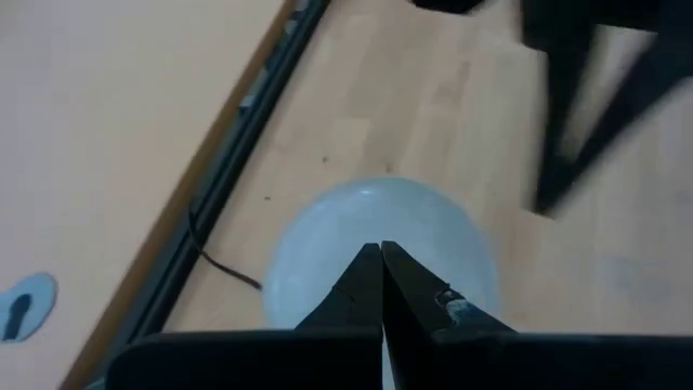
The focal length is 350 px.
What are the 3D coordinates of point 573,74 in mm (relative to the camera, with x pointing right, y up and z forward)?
(84, 46, 129)

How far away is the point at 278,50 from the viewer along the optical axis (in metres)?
0.482

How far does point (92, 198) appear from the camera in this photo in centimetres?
43.8

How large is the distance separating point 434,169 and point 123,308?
0.356 metres

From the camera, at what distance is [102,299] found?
14.52 inches

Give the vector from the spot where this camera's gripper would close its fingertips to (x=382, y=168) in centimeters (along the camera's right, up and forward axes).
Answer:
(2.6, 5.1, 26.3)

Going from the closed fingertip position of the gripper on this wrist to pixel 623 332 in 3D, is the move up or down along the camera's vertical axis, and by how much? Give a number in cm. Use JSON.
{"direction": "down", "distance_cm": 8.2}

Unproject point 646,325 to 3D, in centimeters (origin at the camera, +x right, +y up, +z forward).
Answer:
(22.4, -9.5, 26.1)

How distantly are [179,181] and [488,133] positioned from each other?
0.358 meters

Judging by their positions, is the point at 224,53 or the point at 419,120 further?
the point at 224,53

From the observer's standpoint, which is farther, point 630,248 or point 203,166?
point 203,166

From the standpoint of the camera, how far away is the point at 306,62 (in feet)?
1.548

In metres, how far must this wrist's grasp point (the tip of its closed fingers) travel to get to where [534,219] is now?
0.258

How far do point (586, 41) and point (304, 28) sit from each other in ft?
1.434

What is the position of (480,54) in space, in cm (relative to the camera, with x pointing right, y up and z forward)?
(15.6, 17.1, 41.4)

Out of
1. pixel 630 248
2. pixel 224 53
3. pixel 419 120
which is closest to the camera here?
pixel 630 248

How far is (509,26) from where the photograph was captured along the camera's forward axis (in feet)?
1.387

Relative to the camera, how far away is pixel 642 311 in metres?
0.265

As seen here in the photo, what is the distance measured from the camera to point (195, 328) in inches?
13.14

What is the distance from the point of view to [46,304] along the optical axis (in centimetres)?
37.8

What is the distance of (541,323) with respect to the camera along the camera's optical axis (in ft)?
0.906

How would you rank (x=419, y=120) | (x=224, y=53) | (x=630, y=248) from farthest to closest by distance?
(x=224, y=53), (x=419, y=120), (x=630, y=248)

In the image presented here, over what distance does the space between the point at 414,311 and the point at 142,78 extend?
23.60 inches

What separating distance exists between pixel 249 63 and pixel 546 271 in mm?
437

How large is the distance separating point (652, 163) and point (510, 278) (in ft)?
0.567

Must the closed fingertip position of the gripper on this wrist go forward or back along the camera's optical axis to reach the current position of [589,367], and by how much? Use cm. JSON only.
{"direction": "back", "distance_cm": 7.3}
